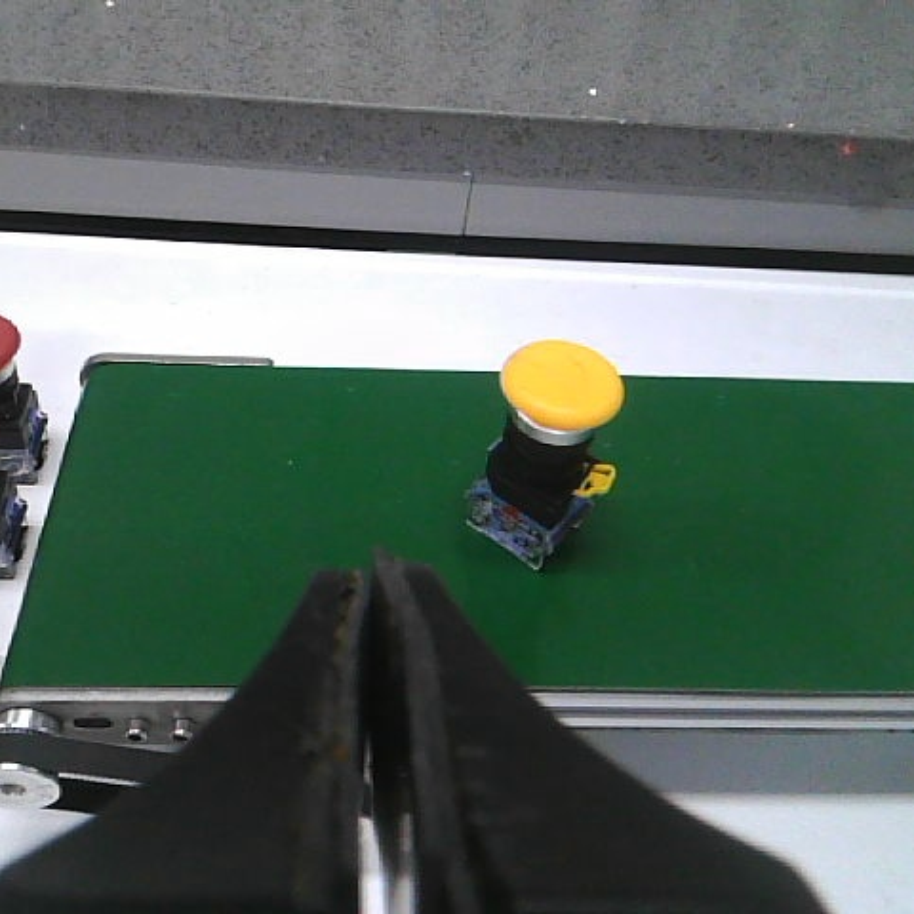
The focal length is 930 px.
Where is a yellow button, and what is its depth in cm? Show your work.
Pixel: (564, 385)
Opposite edges: (501, 384), (623, 384)
Size in the image = 623 − 501 = 122 px
Actual size ≈ 3.7 cm
Distance from the camera = focal length × actual size ÷ size in the image = 930 × 3.7 ÷ 122 = 28.2 cm
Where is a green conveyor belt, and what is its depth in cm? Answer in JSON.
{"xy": [779, 537], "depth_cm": 34.5}
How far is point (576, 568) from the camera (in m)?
0.330
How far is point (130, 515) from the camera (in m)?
0.337
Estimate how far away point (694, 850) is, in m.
0.061
